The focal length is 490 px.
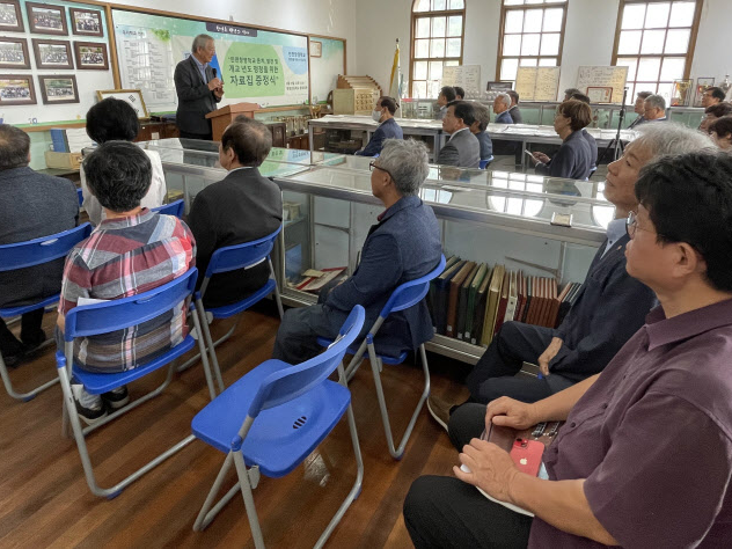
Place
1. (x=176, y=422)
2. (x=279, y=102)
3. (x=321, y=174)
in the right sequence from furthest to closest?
(x=279, y=102)
(x=321, y=174)
(x=176, y=422)

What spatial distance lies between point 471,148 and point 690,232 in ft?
10.7

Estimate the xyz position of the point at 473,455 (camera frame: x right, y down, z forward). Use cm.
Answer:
(22, 38, 103)

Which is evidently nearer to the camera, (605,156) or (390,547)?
(390,547)

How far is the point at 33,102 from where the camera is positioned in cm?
472

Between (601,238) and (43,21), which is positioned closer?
(601,238)

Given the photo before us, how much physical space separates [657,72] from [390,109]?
5822 millimetres

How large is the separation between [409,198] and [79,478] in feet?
5.07

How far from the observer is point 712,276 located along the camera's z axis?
30.0 inches

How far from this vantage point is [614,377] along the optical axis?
3.17 feet

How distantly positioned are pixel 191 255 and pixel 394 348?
0.81m

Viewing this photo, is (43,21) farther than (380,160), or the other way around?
(43,21)

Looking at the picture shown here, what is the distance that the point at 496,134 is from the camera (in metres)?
5.35

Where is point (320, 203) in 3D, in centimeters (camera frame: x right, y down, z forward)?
(-25, -40, 273)

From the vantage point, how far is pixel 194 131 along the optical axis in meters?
4.47

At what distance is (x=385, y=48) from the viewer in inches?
381

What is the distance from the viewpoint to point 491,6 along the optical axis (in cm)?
875

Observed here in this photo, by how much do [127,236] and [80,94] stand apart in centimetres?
450

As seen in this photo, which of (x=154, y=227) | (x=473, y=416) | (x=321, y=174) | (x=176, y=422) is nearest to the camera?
(x=473, y=416)

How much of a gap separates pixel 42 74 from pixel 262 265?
4.09m

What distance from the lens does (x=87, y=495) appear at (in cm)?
168

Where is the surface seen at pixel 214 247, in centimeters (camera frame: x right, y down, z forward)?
(-65, -12, 213)

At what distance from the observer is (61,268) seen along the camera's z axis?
2.15m
